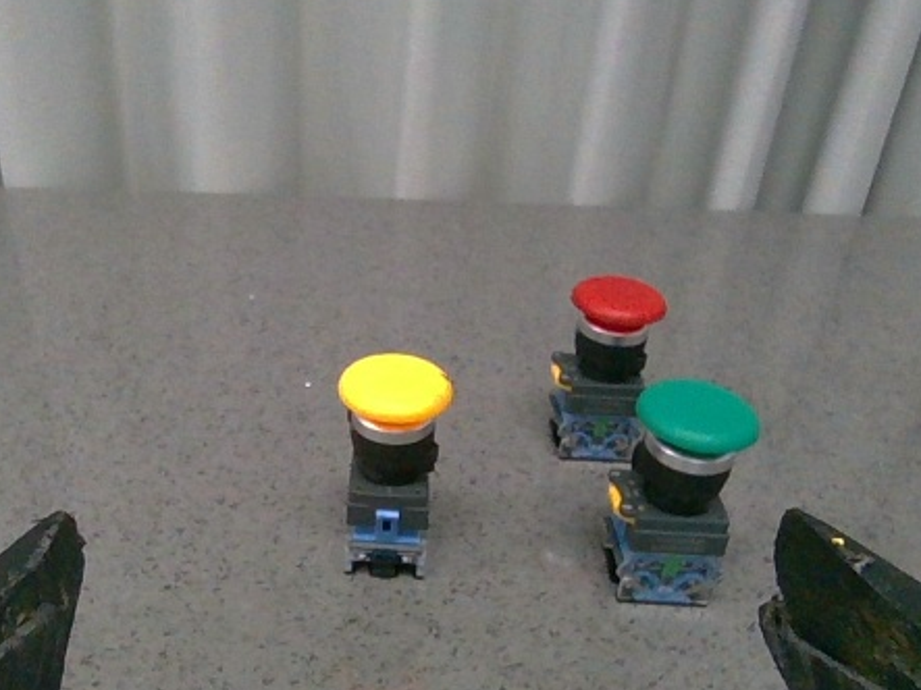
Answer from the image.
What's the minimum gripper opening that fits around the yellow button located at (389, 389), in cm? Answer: 3.8 cm.
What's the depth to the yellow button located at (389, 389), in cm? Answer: 28.1 cm.
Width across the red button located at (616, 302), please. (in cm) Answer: 3.7 cm.
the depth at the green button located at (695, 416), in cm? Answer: 26.5 cm.
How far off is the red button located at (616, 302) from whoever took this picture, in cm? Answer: 33.7 cm.
